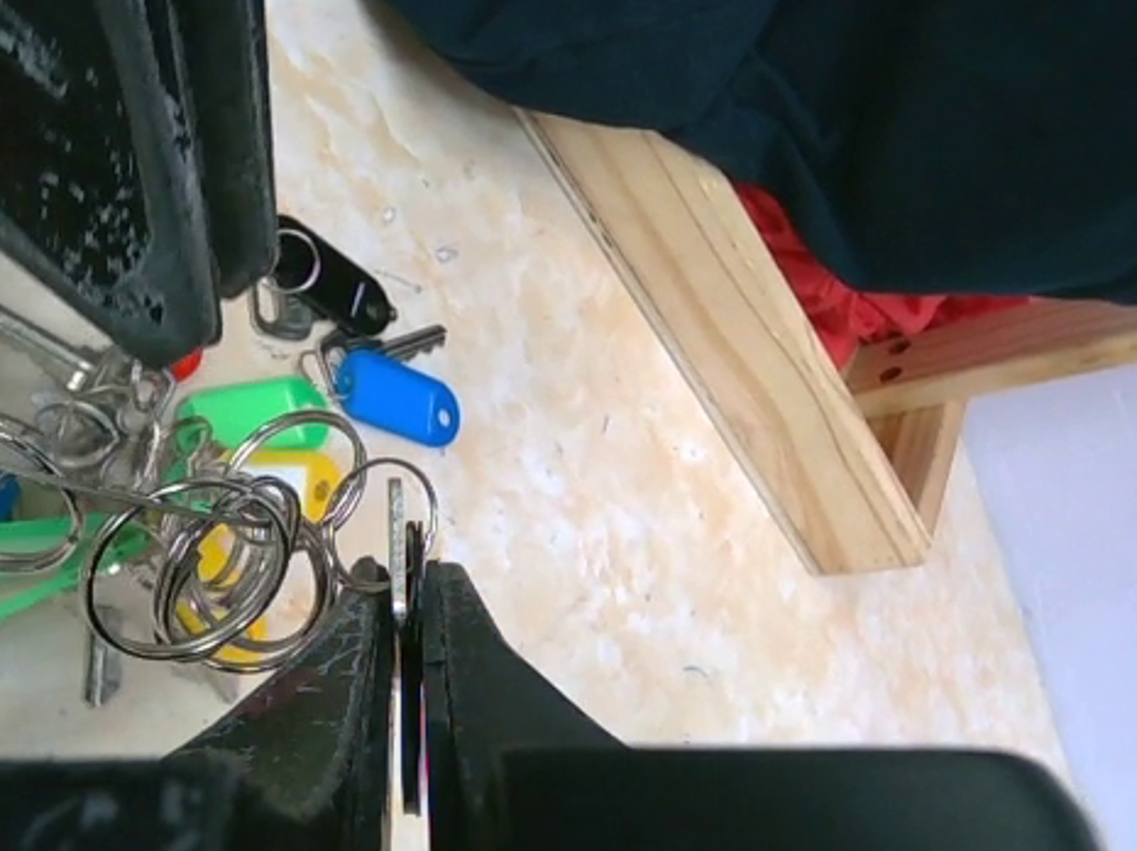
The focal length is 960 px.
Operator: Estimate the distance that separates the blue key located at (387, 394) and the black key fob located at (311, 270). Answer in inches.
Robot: 1.7
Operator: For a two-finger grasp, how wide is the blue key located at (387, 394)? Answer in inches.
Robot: 0.8
